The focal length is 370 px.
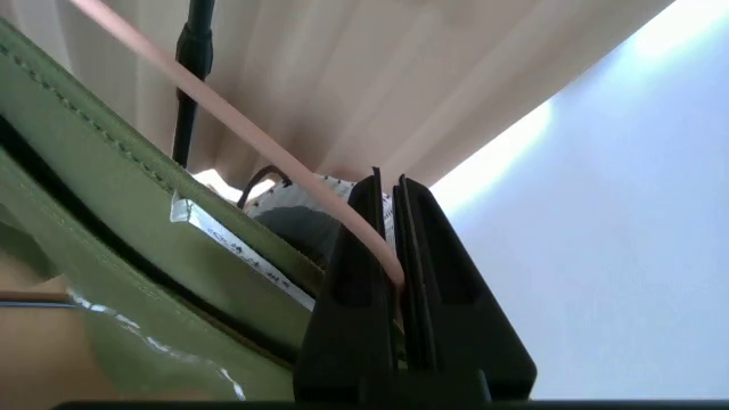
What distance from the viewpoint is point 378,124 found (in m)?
0.916

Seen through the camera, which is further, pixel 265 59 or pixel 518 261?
pixel 518 261

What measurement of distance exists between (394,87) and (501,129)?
32.8 centimetres

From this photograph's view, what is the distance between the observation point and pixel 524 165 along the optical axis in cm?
92.9

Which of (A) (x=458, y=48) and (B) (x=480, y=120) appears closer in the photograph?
(A) (x=458, y=48)

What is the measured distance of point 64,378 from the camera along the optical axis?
81.9 cm

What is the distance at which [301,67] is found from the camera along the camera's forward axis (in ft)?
2.384

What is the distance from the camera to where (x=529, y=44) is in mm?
714

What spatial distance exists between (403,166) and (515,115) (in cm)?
33.6

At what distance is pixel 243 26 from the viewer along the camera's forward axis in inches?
24.70

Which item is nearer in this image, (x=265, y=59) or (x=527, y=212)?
(x=265, y=59)

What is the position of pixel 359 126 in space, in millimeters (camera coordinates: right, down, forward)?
(-12, -201, 919)

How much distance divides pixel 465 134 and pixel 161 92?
72.1 centimetres

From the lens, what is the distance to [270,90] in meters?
0.775

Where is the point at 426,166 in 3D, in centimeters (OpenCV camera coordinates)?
(18.7, -12.4, 111.6)

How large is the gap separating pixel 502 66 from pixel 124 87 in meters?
0.767

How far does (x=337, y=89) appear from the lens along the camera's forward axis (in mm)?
789

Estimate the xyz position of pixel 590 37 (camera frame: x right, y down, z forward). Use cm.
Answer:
(43.4, -32.9, 70.2)

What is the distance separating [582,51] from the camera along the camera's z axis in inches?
28.66

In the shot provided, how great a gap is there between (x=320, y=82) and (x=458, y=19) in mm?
292

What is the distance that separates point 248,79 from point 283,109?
0.376 feet
